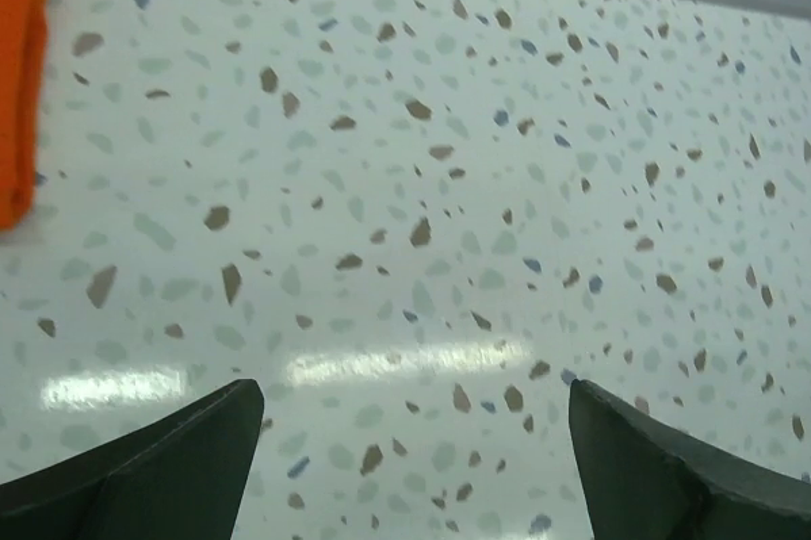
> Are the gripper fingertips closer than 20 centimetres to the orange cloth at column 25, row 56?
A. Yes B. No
B
